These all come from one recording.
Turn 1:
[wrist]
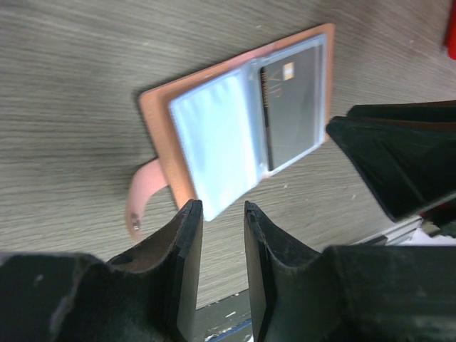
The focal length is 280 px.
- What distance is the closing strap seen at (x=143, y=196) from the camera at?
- 17.7 cm.
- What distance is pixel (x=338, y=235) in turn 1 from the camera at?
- 40.3 cm.
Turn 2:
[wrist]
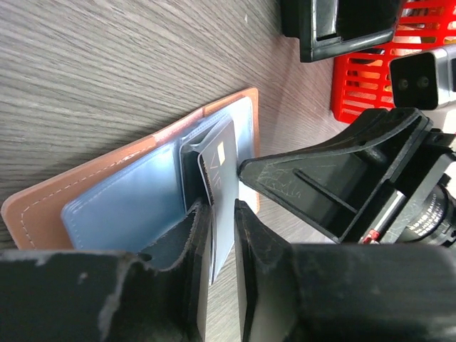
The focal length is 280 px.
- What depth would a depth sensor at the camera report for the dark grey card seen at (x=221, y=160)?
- 15.2 cm.
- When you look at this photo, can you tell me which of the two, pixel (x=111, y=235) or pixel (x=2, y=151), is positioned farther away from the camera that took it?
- Pixel (x=111, y=235).
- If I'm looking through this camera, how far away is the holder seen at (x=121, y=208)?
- 10.8 cm.
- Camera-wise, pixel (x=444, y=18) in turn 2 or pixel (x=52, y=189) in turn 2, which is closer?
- Pixel (x=52, y=189) in turn 2.
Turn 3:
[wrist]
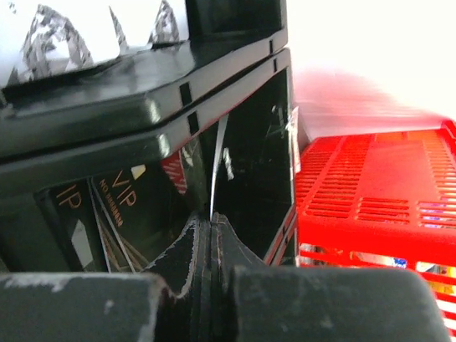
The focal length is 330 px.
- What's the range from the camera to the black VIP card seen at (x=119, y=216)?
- 15.5 cm.
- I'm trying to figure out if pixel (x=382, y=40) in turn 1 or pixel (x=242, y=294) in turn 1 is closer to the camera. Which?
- Pixel (x=382, y=40) in turn 1.
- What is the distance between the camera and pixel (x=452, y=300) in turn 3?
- 24.8 cm.
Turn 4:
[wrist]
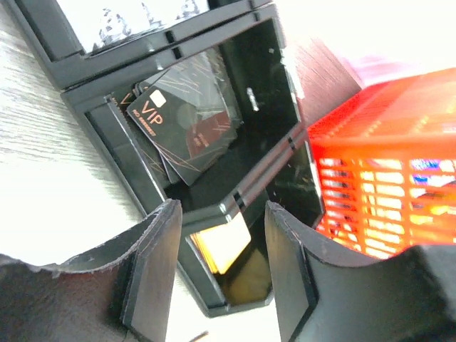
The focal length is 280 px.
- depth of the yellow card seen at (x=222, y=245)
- 28.7 cm.
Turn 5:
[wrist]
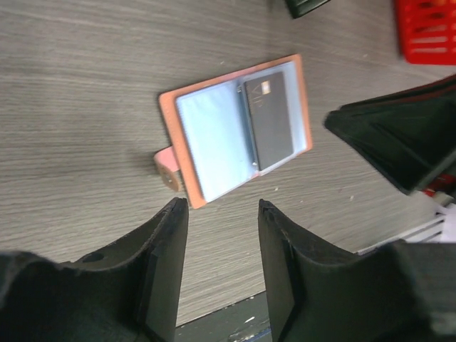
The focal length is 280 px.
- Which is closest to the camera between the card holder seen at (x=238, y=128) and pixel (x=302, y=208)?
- The card holder seen at (x=238, y=128).
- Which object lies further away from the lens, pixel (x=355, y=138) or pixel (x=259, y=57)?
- Pixel (x=259, y=57).
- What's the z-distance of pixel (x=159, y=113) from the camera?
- 21.9 cm.
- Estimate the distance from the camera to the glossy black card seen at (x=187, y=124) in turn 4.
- 24.5 cm.
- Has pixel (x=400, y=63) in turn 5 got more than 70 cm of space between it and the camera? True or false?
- False.
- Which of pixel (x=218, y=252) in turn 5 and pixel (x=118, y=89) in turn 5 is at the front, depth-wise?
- Pixel (x=118, y=89) in turn 5.
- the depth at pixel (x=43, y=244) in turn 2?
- 8.9 cm.
